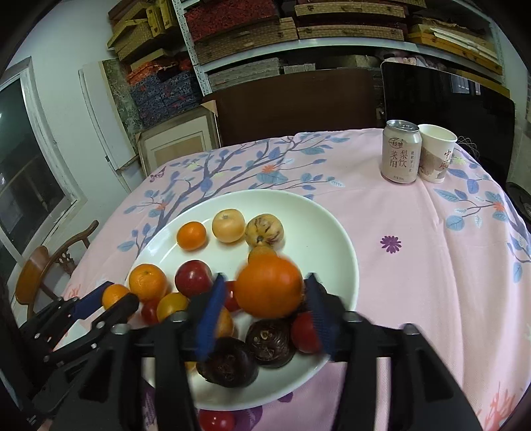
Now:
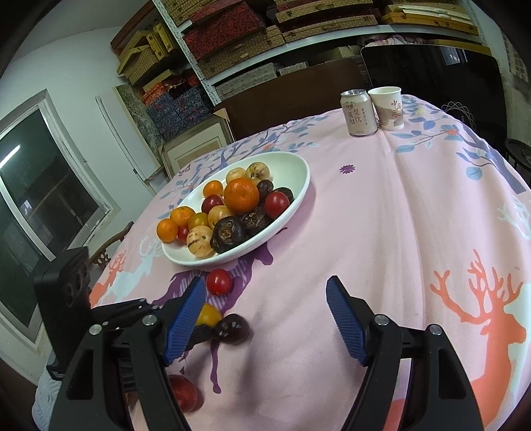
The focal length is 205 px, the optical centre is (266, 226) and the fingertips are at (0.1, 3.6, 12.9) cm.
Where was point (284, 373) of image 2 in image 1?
out of view
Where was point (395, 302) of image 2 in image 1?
out of view
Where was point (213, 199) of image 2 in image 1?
[194, 270]
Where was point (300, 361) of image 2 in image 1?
out of view
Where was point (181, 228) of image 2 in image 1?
[146, 308]
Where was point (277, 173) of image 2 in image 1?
[293, 232]
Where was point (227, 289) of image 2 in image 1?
[230, 430]
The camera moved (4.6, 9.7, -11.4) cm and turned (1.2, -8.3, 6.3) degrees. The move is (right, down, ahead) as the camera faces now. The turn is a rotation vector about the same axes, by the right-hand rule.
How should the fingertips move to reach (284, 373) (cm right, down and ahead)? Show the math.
Same point in image 1: out of view, so can't triangulate
Estimated depth ≈ 13.3 cm
Right of the camera ≈ 1.5 cm
Down from the camera ≈ 11.8 cm
Offset = (right, down, depth) − fingertips = (1.5, 11.8, 13.3) − (0.1, 3.6, 12.9) = (1.4, 8.2, 0.4) cm
Between the fingers? no
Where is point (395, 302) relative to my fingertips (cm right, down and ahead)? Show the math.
Same point in image 1: out of view, so can't triangulate
Estimated depth ≈ 13.1 cm
Right of the camera ≈ 10.2 cm
Down from the camera ≈ 6.0 cm
Offset = (right, down, depth) − fingertips = (10.2, 6.0, 13.1) − (0.1, 3.6, 12.9) = (10.1, 2.4, 0.2) cm
Between the fingers? no
